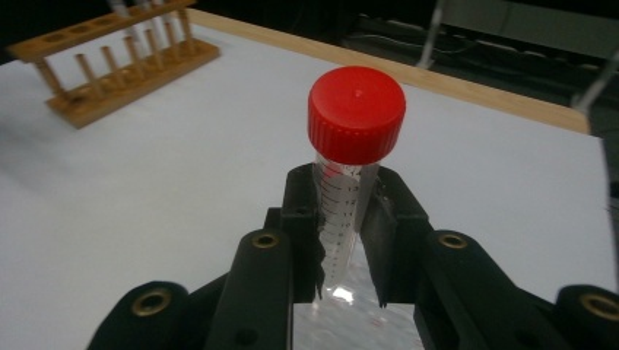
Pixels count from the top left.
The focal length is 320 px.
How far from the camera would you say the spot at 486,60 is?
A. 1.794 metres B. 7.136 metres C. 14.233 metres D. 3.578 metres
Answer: A.
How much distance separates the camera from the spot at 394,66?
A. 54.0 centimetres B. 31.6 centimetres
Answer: A.
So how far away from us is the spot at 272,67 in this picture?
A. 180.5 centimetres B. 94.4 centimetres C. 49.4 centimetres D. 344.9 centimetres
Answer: C.
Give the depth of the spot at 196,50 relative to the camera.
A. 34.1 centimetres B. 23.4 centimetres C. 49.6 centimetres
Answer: C.
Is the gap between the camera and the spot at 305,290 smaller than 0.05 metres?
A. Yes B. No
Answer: B.
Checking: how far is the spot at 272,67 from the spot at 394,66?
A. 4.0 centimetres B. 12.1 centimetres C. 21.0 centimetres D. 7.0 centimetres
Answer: C.
